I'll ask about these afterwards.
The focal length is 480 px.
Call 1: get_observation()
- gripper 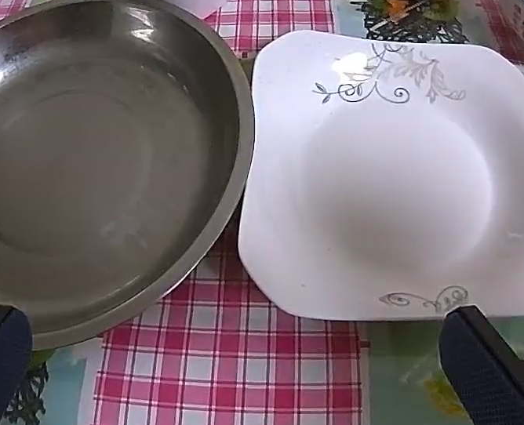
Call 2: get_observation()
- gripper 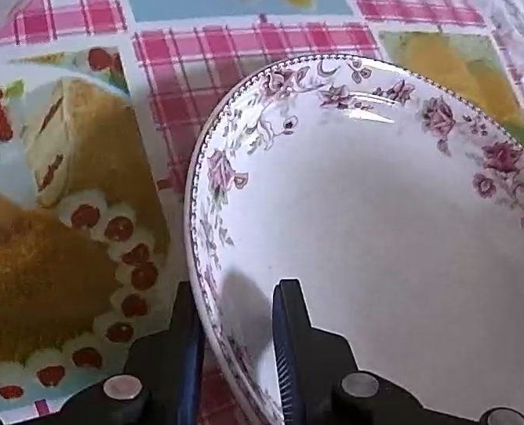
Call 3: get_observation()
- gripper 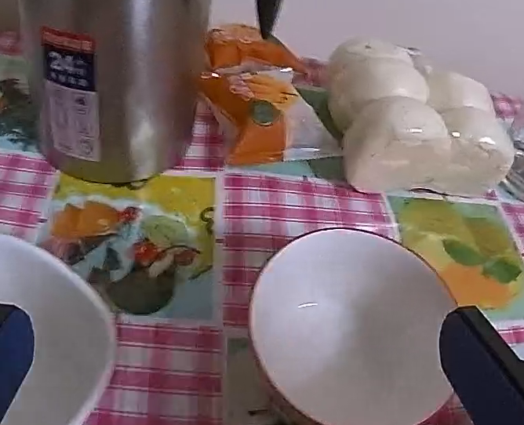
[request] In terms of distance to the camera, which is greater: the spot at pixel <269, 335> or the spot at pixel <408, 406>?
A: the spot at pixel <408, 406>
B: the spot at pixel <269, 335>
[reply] B
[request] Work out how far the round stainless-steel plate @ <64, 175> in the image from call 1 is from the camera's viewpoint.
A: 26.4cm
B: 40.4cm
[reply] A
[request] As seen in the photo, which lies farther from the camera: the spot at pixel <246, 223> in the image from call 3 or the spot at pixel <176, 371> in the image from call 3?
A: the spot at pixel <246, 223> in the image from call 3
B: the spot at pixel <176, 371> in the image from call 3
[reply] A
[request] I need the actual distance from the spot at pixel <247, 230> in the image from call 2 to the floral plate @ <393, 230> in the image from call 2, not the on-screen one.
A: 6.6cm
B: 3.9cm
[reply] A
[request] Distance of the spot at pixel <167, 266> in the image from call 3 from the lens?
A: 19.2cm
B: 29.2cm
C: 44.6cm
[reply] B
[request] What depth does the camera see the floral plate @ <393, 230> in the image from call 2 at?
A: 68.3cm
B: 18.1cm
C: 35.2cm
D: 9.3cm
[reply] B
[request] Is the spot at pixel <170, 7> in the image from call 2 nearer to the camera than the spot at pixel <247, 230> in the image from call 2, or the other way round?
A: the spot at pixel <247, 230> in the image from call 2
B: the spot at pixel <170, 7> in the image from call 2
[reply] A
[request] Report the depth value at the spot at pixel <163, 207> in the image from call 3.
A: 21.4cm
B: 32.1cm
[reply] B
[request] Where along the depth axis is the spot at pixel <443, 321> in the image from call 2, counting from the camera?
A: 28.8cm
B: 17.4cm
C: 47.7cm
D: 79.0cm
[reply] B
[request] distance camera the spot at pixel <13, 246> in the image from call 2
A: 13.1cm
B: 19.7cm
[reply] A
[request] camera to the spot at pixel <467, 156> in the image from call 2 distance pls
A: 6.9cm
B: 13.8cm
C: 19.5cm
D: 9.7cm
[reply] C
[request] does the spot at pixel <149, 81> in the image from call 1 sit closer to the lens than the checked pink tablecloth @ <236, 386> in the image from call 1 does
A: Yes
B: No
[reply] B
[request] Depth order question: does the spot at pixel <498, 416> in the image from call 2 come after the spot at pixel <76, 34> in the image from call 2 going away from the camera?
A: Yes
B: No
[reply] B
